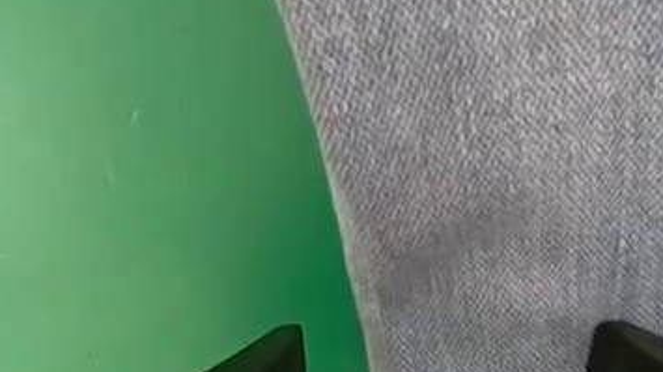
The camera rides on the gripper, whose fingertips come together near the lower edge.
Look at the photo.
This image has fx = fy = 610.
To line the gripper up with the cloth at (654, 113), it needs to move 3.0 centimeters right.
